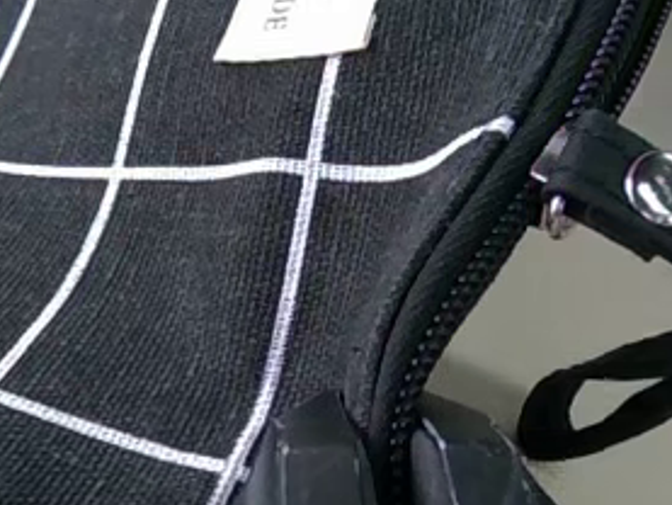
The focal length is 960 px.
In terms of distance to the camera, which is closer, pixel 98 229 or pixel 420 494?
pixel 420 494

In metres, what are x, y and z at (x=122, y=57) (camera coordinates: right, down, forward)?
(-0.035, -0.031, 0.160)

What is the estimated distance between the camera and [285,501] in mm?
70

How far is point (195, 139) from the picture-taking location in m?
0.140

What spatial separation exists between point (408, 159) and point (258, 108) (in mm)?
31

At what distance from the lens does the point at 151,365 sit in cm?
11.6

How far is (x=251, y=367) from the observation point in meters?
0.110

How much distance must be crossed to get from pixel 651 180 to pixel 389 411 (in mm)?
33

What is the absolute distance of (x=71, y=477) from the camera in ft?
0.351

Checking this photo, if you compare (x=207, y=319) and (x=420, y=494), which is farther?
(x=207, y=319)

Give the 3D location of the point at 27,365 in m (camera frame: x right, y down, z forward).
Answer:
(-0.040, 0.014, 0.120)

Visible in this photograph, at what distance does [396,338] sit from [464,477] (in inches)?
0.72

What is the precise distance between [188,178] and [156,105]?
19 millimetres

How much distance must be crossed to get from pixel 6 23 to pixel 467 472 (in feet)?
0.458

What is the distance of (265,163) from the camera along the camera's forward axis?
0.130m

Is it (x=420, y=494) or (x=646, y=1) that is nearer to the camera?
(x=420, y=494)

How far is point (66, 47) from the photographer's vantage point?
16.8 centimetres

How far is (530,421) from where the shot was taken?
0.129 m

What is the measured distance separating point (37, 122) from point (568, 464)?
10.0cm

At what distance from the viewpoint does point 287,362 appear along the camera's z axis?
4.24 inches

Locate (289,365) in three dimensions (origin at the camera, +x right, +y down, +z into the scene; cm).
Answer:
(-0.5, 1.3, 10.7)
